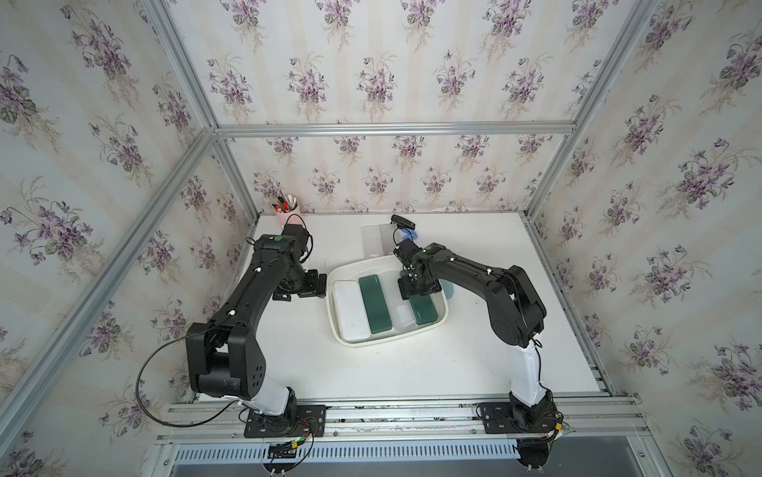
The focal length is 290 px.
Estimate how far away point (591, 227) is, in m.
0.956
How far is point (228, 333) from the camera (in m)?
0.422
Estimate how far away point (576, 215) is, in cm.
101.1
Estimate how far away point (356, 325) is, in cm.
88.6
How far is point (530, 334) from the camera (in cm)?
54.7
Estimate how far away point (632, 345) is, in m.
0.794
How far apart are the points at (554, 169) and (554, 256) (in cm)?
33.8
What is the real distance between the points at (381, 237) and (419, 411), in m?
0.600
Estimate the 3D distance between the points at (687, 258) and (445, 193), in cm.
74.2
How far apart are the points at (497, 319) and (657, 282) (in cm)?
50.5
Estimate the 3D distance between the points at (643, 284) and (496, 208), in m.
0.605
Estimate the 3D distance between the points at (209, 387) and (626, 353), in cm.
102.0
